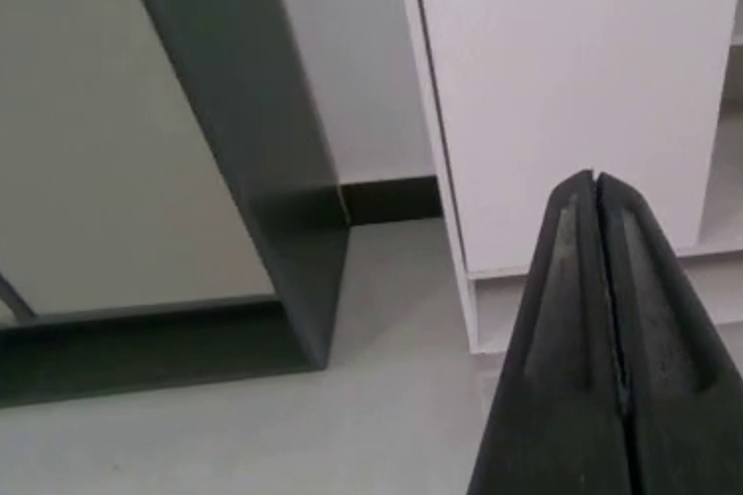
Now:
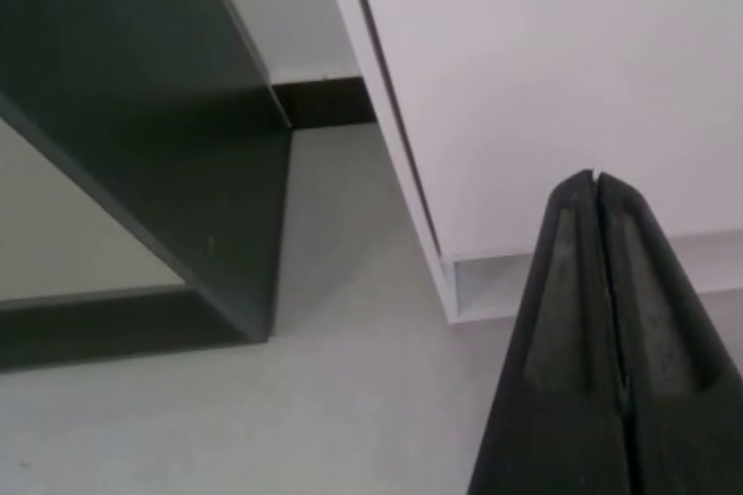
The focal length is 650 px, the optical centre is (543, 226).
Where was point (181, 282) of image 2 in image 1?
[272, 292]
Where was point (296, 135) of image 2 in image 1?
[353, 230]
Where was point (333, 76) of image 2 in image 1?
[386, 177]
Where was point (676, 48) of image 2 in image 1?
[619, 86]
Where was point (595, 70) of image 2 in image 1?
[568, 102]
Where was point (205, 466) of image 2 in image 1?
[265, 467]
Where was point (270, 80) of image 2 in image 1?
[339, 180]
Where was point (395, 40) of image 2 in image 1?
[444, 76]
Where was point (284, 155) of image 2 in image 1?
[343, 245]
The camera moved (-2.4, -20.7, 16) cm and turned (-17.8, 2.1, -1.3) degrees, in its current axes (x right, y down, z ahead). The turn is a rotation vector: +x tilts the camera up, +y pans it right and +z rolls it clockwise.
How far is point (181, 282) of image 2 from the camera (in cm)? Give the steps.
Same point in image 1: (272, 292)
Lens distortion: small
Without the rotation = (272, 292) rotated by (17.8, -2.1, 1.3) degrees = (239, 80)
Disparity in y = 80 - 282 = -202 px
Pixels from centre = 80 - 226 = -146 px
Depth = (focal length × move down - pixels from centre × move ahead) / disparity = (650 × (-20.7) - (-146) × 16) / (-202) = (-13455 - (-2336)) / (-202) = -11119 / (-202) = 55.0 cm
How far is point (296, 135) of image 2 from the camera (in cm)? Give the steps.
Same point in image 1: (353, 230)
Lens distortion: small
Without the rotation = (353, 230) rotated by (17.8, -2.1, 1.3) degrees = (319, 15)
Disparity in y = 15 - 135 = -120 px
Pixels from centre = 15 - 226 = -211 px
Depth = (focal length × move down - pixels from centre × move ahead) / disparity = (650 × (-20.7) - (-211) × 16) / (-120) = (-13455 - (-3376)) / (-120) = -10079 / (-120) = 84.0 cm
